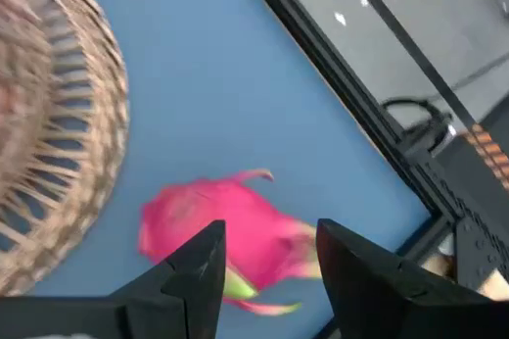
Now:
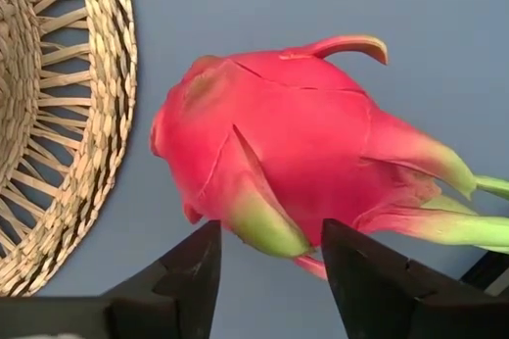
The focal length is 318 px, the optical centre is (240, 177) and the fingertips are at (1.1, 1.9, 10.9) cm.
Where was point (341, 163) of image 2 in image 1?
[262, 243]
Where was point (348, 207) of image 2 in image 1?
[270, 266]
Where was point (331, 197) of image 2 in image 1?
[260, 262]
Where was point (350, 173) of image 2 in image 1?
[268, 247]
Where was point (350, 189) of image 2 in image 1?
[269, 256]
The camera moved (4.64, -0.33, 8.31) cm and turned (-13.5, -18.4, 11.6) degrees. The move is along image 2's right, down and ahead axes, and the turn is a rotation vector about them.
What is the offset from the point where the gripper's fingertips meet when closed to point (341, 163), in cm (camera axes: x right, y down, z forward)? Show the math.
Match in image 1: (262, 243)
Lens distortion: small
Without the rotation = (262, 243) rotated by (13.5, 18.4, -11.6) degrees = (375, 152)
Parallax in x = 375 - 341 = 34 px
Pixels from centre = 375 - 240 = 135 px
Depth = (focal length * move right - pixels from centre * move ahead) / parallax = (318 * 4.64 - 135 * 8.31) / 34 = (1475.52 - 1121.85) / 34 = 353.67 / 34 = 10.4 cm
Right of the camera = (x - centre x) * depth / focal length = (341 - 240) * 10.4 / 318 = 3.3 cm
Down from the camera = (y - centre y) * depth / focal length = (163 - 177) * 10.4 / 318 = -0.5 cm
From the fingertips = (right, down, depth) - fingertips = (3.3, -0.5, 10.4) - (1.1, 1.9, 10.9) = (2.2, -2.4, -0.5) cm
Would the fingertips close on that exact spot? no
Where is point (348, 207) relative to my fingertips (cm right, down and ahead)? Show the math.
Match in image 1: (270, 266)
Lens distortion: too large to triangulate
Depth by eye ~ 11.2 cm
Right of the camera = (x - centre x) * depth / focal length = (348 - 240) * 11.2 / 318 = 3.8 cm
Down from the camera = (y - centre y) * depth / focal length = (207 - 177) * 11.2 / 318 = 1.1 cm
From the fingertips = (right, down, depth) - fingertips = (3.8, 1.1, 11.2) - (1.1, 1.9, 10.9) = (2.7, -0.8, 0.3) cm
Would the fingertips close on that exact spot? maybe
